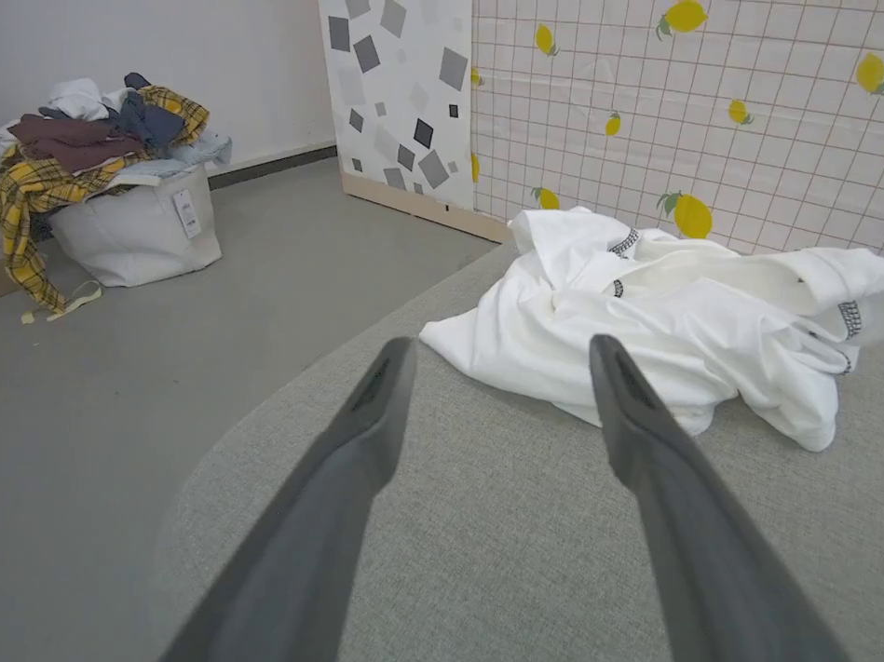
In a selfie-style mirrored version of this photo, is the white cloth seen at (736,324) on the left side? yes
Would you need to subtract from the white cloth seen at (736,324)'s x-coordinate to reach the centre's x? yes
